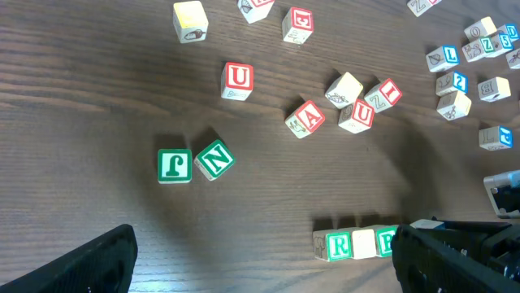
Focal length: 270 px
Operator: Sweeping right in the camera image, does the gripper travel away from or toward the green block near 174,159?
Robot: away from
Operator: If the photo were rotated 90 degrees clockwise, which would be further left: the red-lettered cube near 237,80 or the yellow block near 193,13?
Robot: the red-lettered cube
